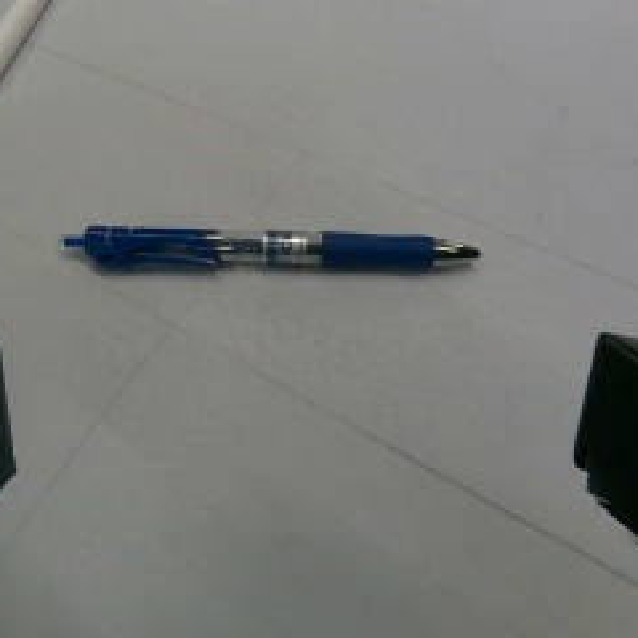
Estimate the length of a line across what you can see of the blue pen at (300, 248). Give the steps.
Real span ≈ 14.6 cm
Edge pixels: (73, 248), (474, 248)
Span in the image = 474 - 73 = 401 px
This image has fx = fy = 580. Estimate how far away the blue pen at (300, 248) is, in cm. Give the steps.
Distance = focal length * real span / span in the image = 580 * 14.6 / 401 = 21.1 cm
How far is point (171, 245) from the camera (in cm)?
20.9
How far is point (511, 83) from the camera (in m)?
0.25
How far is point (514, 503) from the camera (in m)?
0.17
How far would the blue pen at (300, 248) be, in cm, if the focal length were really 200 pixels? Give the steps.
Distance = focal length * real span / span in the image = 200 * 14.6 / 401 = 7.3 cm
